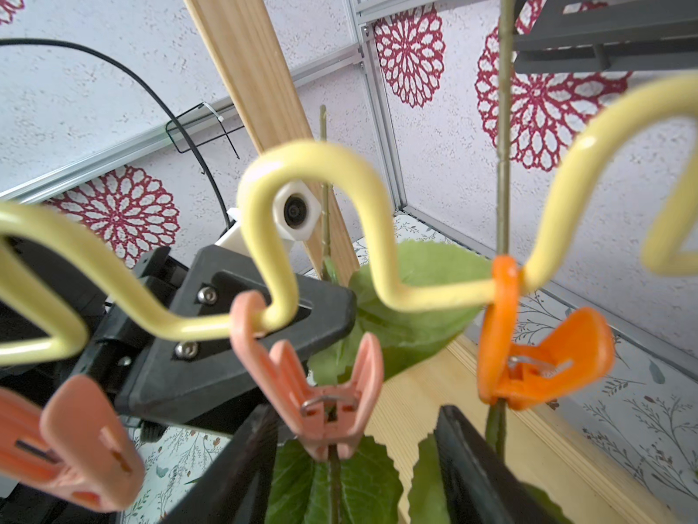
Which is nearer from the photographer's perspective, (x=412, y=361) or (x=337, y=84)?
(x=412, y=361)

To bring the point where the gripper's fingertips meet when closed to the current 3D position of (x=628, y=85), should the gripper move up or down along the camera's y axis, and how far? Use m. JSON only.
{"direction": "up", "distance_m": 0.225}

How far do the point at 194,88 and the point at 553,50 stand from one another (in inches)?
22.21

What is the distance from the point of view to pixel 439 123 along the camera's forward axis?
56.9 cm

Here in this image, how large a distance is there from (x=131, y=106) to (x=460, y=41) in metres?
0.56

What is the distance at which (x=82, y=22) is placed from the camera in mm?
449

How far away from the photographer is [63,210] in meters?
0.54

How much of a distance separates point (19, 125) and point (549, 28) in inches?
28.93

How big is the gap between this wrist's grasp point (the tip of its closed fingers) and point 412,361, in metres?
0.03

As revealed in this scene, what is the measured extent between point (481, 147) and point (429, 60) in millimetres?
173

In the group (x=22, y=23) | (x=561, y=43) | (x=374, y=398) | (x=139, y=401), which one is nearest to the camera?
(x=374, y=398)

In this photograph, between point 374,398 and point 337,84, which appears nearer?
point 374,398

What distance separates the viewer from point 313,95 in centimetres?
63.6

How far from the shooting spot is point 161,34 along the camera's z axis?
492 millimetres

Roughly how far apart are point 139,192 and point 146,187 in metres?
0.02

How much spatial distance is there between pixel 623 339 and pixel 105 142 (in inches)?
34.00

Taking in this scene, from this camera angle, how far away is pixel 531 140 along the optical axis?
1.401 feet

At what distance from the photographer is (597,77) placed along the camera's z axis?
322 millimetres

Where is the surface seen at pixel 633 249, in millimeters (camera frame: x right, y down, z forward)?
(378, -15, 379)

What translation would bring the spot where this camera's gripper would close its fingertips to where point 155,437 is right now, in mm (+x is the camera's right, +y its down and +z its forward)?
(-97, 31, 50)

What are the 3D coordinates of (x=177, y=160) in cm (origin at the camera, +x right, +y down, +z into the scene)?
(-33.5, -18.7, 58.0)

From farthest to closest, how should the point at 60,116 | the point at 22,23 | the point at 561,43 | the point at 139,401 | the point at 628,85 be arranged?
the point at 60,116 > the point at 22,23 > the point at 628,85 > the point at 561,43 > the point at 139,401

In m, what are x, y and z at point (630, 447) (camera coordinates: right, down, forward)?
(0.308, 0.189, 0.315)

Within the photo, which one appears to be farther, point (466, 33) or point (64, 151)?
point (64, 151)

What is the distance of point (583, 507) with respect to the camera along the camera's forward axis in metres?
0.29

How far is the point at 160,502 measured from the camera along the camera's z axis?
0.44 metres

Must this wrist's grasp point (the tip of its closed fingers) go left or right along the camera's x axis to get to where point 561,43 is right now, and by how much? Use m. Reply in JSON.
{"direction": "right", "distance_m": 0.171}
